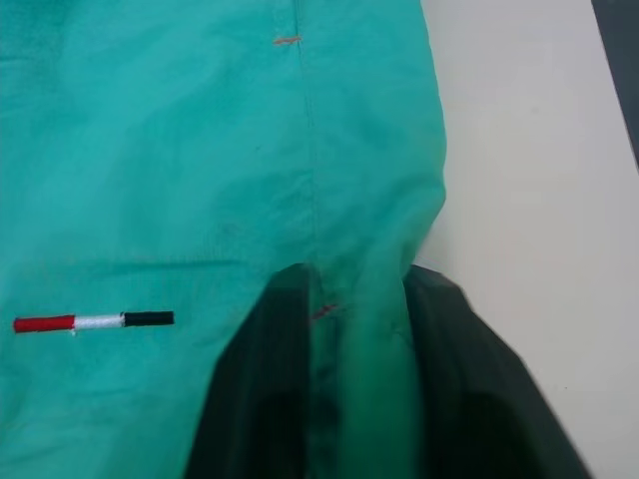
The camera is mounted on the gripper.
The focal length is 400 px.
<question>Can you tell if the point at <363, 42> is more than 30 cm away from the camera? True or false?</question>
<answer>False.</answer>
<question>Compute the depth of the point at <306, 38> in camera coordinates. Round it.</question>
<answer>Maybe 0.12 m.</answer>
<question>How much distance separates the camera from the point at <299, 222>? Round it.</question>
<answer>It's roughly 0.10 m from the lens.</answer>
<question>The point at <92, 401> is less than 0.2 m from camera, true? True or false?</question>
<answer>True.</answer>
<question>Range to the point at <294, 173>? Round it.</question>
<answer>Looks like 0.11 m.</answer>
